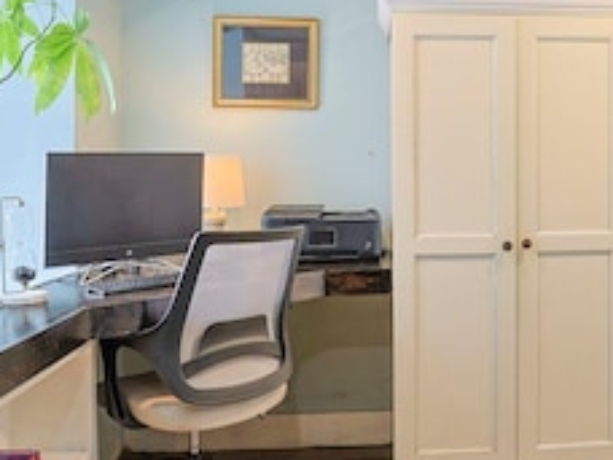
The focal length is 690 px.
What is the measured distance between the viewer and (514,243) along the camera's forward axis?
2.57 m

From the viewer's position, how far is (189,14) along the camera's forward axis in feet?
10.4

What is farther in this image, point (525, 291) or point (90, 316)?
point (525, 291)

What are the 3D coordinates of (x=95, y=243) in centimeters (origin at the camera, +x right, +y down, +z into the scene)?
(-66, 3, 253)

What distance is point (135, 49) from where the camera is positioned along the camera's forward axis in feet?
10.6

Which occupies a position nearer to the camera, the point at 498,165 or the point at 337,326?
the point at 498,165

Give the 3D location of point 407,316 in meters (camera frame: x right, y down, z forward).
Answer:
(0.40, 0.32, 2.66)

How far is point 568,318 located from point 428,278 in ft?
1.87

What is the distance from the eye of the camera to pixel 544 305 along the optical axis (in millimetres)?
2597

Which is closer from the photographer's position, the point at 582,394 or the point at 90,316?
the point at 90,316

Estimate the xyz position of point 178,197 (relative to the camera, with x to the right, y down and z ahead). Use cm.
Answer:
(-43, -13, 271)

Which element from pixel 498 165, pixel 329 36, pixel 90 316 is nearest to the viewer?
pixel 90 316

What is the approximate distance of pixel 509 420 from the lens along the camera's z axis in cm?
265

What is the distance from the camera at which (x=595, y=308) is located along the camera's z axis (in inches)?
101

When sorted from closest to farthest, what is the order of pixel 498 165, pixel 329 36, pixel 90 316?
pixel 90 316 < pixel 498 165 < pixel 329 36

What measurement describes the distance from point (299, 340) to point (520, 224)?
119 cm

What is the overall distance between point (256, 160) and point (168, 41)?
649 mm

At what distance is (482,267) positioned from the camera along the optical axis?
2.60 meters

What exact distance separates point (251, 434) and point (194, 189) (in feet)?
3.95

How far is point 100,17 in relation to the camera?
9.83 feet

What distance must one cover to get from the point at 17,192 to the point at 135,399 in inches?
37.8

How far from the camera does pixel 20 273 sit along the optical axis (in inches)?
90.2

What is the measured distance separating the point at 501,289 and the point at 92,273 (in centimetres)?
146
